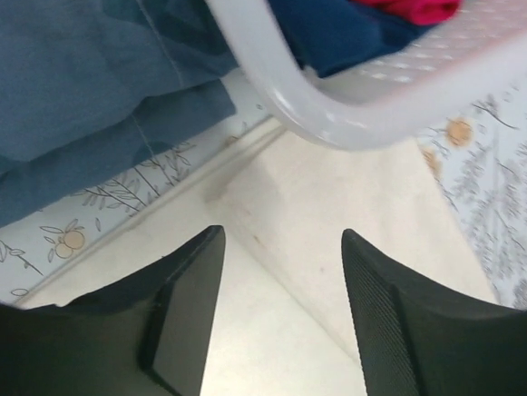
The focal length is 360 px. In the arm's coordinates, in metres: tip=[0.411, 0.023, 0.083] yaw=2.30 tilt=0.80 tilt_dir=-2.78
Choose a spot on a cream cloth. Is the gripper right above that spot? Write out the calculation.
Cream cloth: at (288, 205)
Going straight down, the gripper lands at: (243, 208)
Offset right in the picture ≈ 0.028 m
Offset up in the picture ≈ 0.000 m
Picture right, in the arm's axes = (cos(yaw), sin(yaw)) = (cos(2.30), sin(2.30)) = (-0.666, 0.746)
Picture up, in the arm's axes = (-sin(yaw), cos(yaw)) = (-0.746, -0.666)
Move = offset right · picture right + offset up · picture up = 0.028 · (-0.666, 0.746) + 0.000 · (-0.746, -0.666) = (-0.019, 0.021) m
Target = tip + move = (0.411, 0.023) + (-0.019, 0.021) = (0.392, 0.044) m
Length of the move = √((-0.019)² + 0.021²) = 0.028 m
Lined up (within 0.02 m)? 0.028 ≥ 0.02, so no
